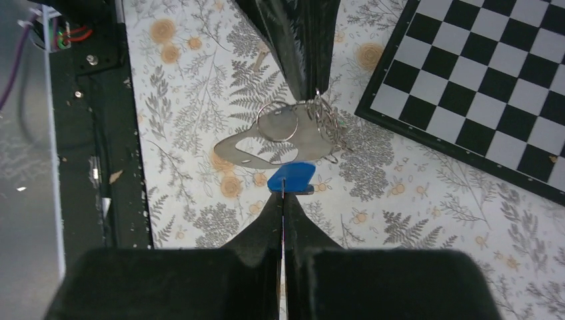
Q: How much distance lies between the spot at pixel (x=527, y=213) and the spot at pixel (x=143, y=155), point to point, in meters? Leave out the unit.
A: 0.491
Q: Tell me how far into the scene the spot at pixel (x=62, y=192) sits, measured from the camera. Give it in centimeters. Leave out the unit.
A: 39.5
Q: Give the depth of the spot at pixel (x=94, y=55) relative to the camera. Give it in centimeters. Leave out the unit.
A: 41.5
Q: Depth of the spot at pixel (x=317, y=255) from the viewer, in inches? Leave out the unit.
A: 1.3
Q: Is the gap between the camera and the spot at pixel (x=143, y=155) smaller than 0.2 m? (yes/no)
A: no
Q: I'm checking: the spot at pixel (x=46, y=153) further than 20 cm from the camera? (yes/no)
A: yes
